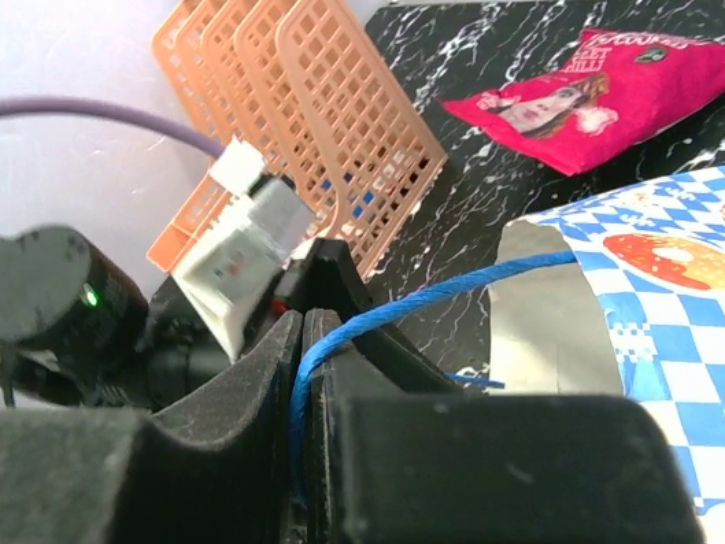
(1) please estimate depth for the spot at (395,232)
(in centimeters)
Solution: 65.3
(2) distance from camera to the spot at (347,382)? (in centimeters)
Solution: 9.1
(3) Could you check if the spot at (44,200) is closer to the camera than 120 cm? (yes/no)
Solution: yes
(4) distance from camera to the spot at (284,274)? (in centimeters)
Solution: 25.6
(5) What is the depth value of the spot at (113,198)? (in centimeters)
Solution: 83.0
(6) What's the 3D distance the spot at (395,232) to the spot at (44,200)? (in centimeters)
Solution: 52.8
